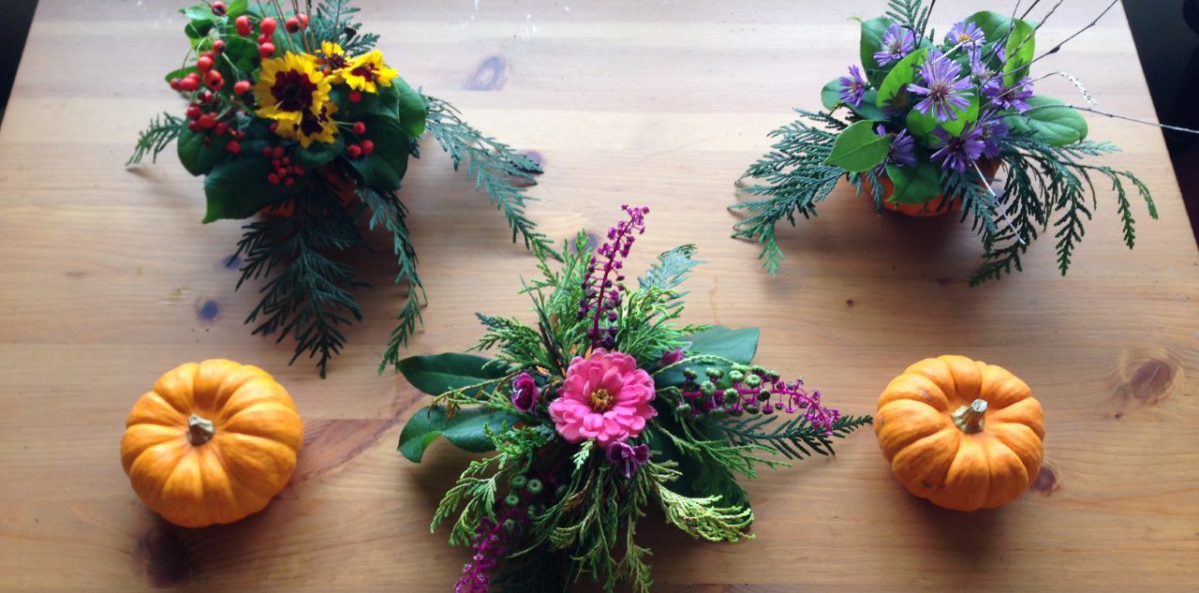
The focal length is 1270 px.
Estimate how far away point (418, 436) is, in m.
0.60
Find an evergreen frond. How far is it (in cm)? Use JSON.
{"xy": [489, 169], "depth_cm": 68.7}
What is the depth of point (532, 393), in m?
0.57
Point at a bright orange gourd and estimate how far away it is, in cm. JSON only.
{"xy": [210, 443], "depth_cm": 58.4}
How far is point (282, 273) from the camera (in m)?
0.66
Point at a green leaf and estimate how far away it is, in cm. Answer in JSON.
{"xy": [451, 430], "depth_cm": 59.4}
